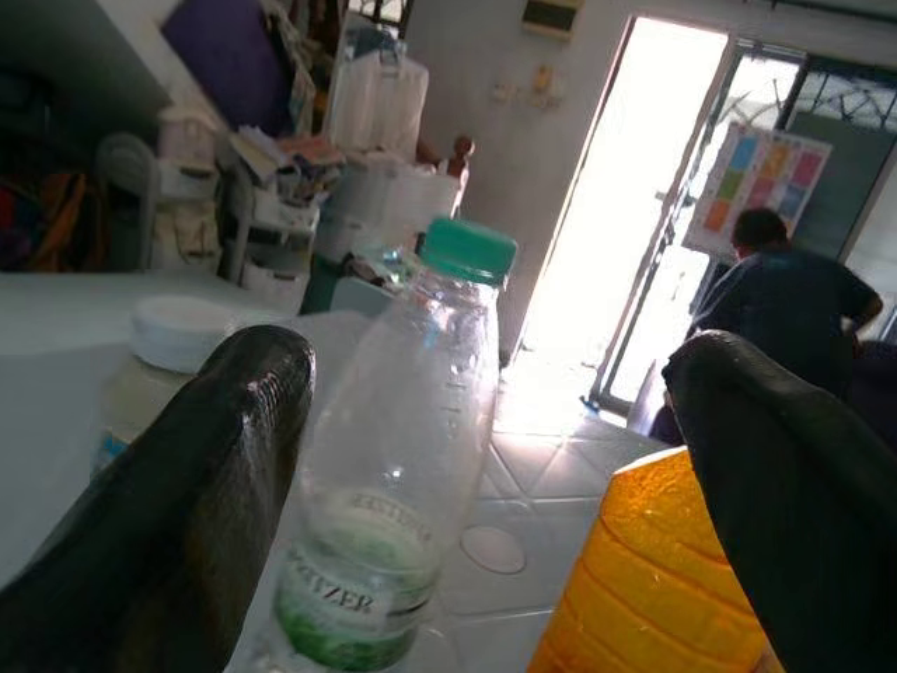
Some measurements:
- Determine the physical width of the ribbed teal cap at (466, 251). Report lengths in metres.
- 0.017 m
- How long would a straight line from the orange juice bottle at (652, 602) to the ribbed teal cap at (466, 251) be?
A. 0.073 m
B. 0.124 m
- B
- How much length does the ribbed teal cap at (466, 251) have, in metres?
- 0.029 m
